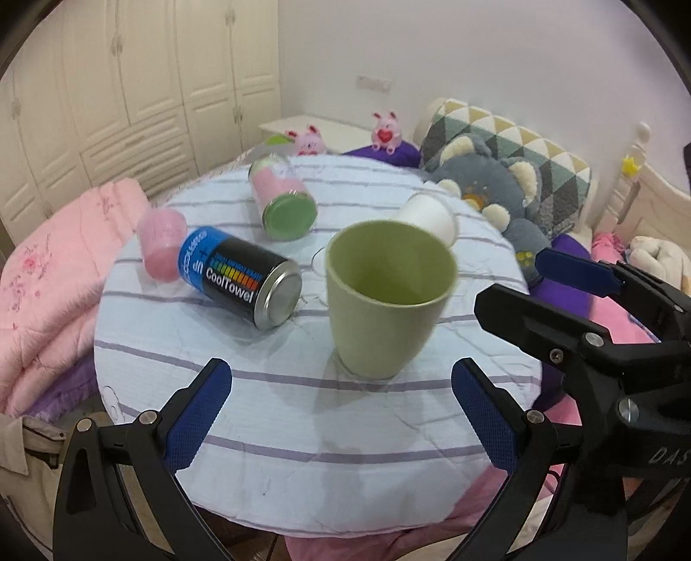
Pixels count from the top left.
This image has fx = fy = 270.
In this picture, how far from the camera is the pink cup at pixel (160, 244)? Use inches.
9.2 inches.
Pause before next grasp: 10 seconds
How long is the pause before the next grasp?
The pause before the next grasp is 10 seconds.
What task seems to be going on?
The gripper seems to be reaching toward the items on the table, perhaps to pick up the green cup.
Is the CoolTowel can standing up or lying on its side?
Lying on its side.
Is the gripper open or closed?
The gripper is open.
